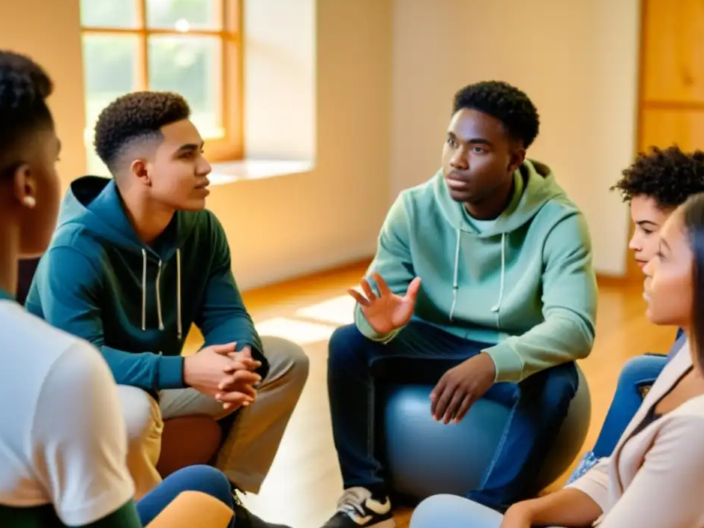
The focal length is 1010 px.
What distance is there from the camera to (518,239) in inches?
97.6

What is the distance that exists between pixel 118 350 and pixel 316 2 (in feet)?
10.8

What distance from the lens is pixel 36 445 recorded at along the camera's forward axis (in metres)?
0.91

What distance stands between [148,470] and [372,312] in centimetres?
62

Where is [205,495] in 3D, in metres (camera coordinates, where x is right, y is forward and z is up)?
(-0.17, 1.20, -0.28)

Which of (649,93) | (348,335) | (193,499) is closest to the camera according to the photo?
(193,499)

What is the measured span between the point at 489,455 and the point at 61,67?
239 cm

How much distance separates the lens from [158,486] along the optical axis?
1374 millimetres

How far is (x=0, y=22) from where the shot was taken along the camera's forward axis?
3.60 m

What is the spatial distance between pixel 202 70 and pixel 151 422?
3.31m

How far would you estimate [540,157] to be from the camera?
541 centimetres

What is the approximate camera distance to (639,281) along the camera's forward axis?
5218 mm

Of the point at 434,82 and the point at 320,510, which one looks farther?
the point at 434,82

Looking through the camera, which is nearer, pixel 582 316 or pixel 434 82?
pixel 582 316

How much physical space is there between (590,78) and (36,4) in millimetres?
2844

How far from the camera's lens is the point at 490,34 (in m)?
5.46

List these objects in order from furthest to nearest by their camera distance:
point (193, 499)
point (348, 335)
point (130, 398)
point (348, 335)
point (130, 398)
point (193, 499)

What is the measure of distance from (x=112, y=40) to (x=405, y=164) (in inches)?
76.9

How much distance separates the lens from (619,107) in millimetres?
5162

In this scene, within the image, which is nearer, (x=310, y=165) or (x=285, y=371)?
(x=285, y=371)

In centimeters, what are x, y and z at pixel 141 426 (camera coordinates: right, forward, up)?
(-42, 200, -32)

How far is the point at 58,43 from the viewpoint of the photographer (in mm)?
3808

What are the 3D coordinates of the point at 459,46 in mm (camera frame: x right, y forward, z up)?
(594, 5571, 1205)
